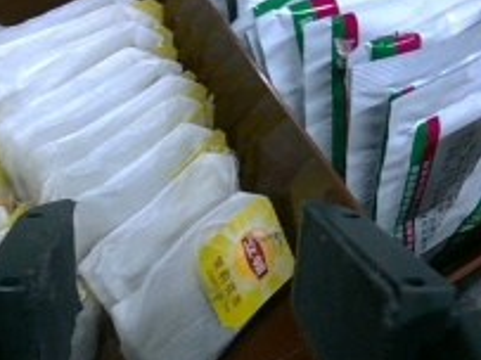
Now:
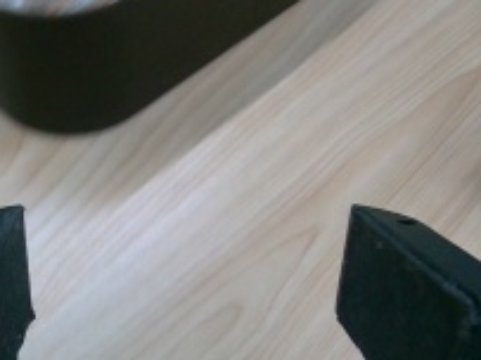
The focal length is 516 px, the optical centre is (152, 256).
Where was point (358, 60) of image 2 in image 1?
out of view
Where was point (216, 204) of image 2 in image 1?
out of view
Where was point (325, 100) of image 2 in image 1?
out of view
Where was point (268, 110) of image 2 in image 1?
out of view
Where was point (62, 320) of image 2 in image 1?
out of view
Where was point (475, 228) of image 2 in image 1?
out of view
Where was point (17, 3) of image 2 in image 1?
out of view
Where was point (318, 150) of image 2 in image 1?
out of view
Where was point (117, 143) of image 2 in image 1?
out of view
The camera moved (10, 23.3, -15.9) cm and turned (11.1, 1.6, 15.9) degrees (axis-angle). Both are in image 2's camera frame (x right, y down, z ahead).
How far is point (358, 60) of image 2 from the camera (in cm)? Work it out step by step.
Match in image 1: out of view, so can't triangulate
Depth by eye ≈ 26.9 cm
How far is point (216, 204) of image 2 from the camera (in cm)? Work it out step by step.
Match in image 1: out of view, so can't triangulate
Depth by eye ≈ 22.1 cm
